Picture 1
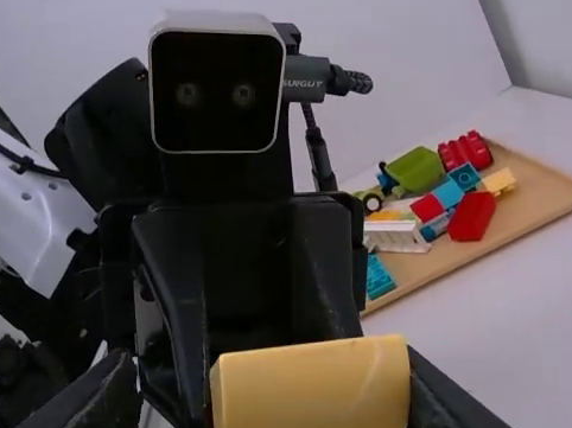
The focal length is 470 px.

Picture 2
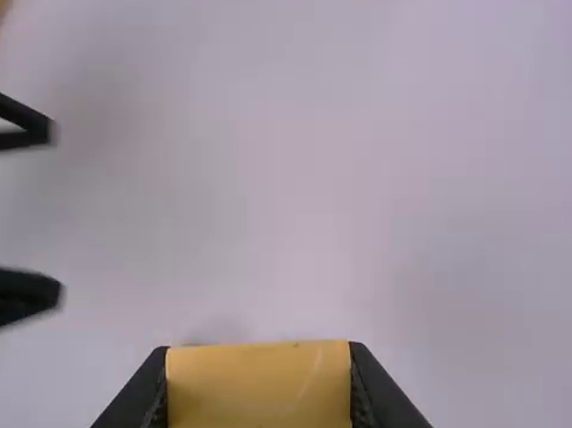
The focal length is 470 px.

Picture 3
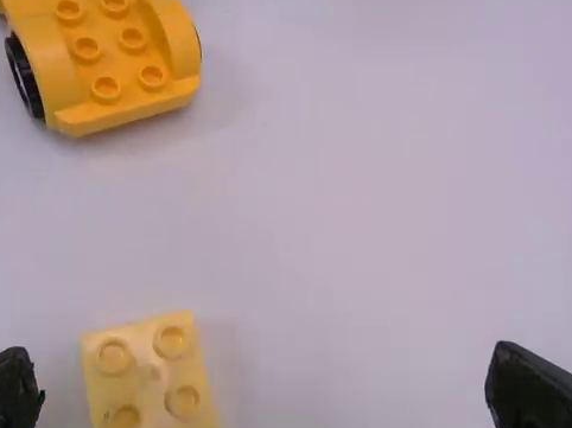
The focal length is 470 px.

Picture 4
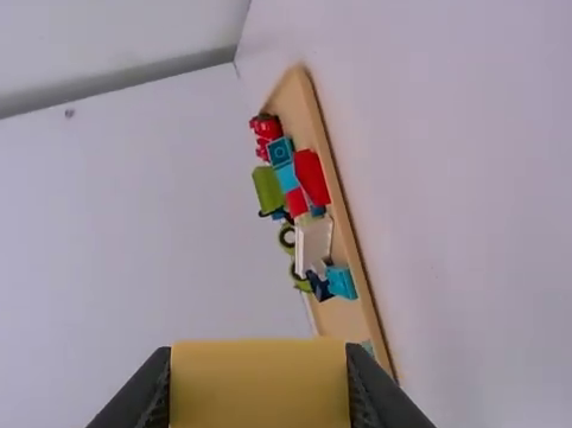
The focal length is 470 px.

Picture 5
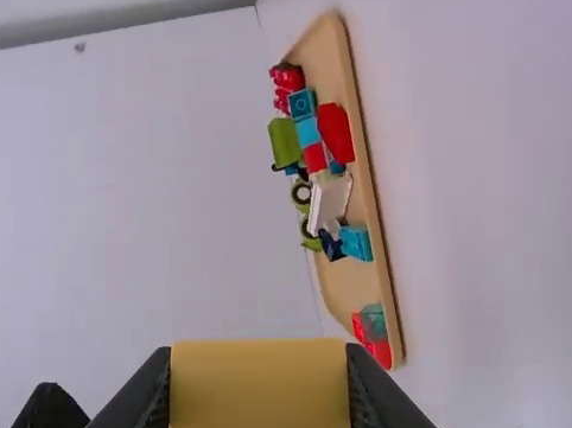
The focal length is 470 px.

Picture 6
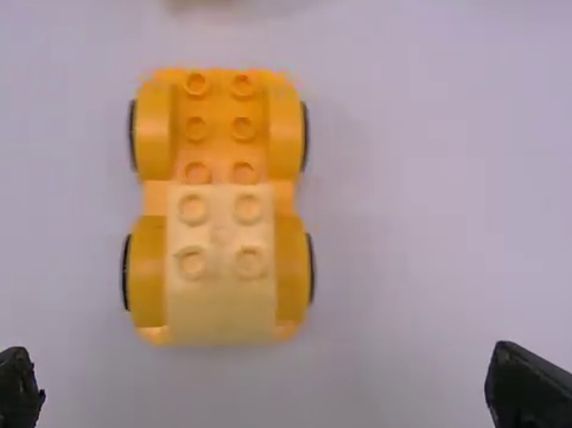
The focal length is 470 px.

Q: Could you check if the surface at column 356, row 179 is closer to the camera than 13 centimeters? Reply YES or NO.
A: NO
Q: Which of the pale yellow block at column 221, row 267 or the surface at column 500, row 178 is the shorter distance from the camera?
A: The pale yellow block at column 221, row 267
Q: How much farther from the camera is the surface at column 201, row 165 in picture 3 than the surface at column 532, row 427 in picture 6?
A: 9.2 centimeters
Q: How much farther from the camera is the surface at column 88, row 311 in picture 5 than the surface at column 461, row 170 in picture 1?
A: 17.2 centimeters
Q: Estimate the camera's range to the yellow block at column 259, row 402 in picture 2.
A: Roughly 8.3 centimeters
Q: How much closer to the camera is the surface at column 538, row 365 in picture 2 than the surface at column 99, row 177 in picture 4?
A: 55.1 centimeters
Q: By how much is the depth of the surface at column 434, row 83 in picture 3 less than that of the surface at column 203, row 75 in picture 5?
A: 54.7 centimeters
